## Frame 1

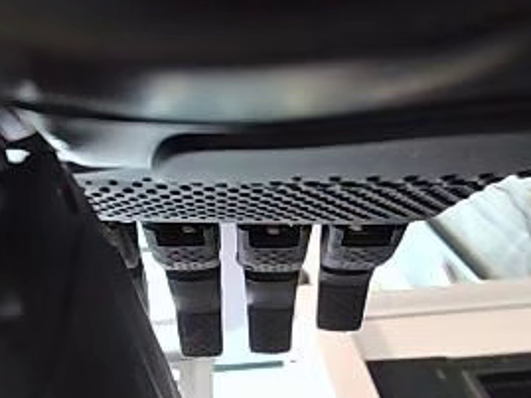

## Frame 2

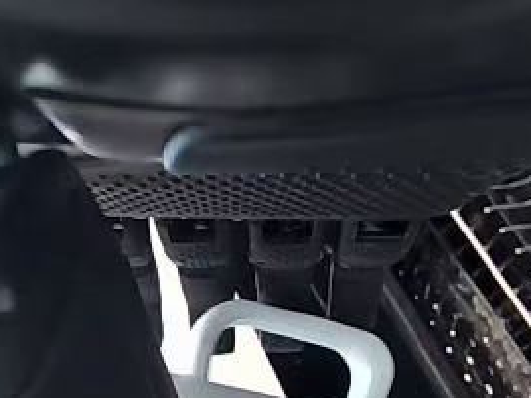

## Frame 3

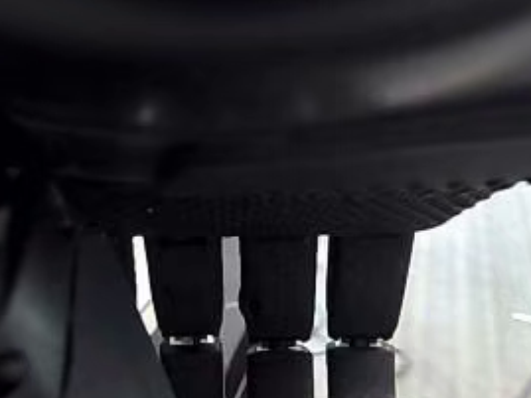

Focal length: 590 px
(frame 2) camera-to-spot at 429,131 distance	0.057 metres
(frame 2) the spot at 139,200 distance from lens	0.086 metres
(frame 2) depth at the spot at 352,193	0.088 metres
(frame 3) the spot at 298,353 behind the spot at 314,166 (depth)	0.073 metres
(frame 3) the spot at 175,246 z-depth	0.129 metres
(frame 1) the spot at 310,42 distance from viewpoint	0.050 metres
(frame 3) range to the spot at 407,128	0.062 metres
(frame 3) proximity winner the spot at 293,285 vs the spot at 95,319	the spot at 95,319
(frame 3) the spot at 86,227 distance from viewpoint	0.070 metres
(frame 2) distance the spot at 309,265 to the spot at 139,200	0.066 metres
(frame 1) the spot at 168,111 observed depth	0.054 metres
